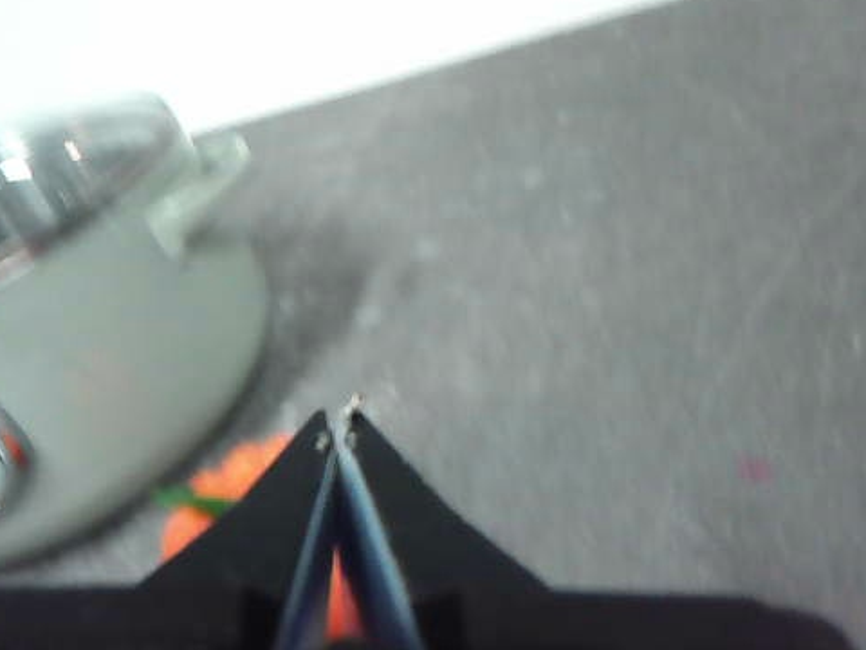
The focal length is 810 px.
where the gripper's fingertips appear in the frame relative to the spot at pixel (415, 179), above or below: below
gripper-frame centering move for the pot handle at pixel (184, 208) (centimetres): left by 6.6, then down by 2.9
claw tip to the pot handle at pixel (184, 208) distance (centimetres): 23.7
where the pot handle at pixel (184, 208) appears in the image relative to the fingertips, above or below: above
